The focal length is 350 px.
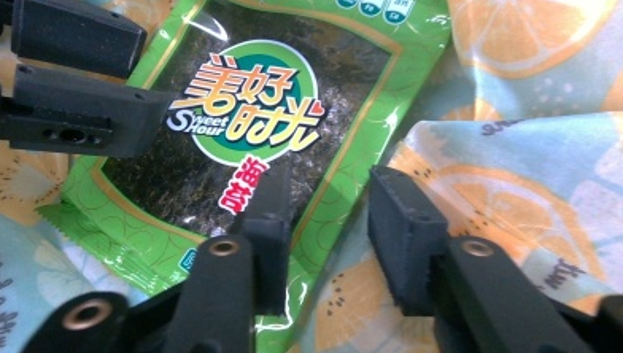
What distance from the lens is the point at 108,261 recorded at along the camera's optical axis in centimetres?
12.7

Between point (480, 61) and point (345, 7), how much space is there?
0.175 ft

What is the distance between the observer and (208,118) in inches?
5.10

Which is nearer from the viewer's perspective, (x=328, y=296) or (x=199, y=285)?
(x=199, y=285)

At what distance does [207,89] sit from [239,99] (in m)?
0.01

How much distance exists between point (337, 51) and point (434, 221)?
0.266 ft

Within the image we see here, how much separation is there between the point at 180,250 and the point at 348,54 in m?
0.09

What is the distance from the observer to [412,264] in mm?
68

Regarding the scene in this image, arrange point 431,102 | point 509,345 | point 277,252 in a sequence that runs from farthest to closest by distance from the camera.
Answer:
1. point 431,102
2. point 277,252
3. point 509,345

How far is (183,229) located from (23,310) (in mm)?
68

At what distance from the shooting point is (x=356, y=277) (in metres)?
0.10

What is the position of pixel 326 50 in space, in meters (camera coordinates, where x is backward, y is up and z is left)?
(-0.126, 0.046, -0.005)

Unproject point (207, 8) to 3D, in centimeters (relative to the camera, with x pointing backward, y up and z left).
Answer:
(-13.9, 6.9, 4.3)

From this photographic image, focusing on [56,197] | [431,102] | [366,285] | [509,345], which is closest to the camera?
[509,345]

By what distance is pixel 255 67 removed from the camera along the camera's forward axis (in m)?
0.13

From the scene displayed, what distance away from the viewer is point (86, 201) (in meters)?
0.13

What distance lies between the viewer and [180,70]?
136 mm

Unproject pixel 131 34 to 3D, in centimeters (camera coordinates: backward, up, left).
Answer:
(-13.1, 5.5, 7.0)

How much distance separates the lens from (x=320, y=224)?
0.11 metres

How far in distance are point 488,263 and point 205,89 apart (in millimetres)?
112

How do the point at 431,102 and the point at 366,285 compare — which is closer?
the point at 366,285

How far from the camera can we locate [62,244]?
137 millimetres

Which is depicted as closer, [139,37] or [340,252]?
[340,252]
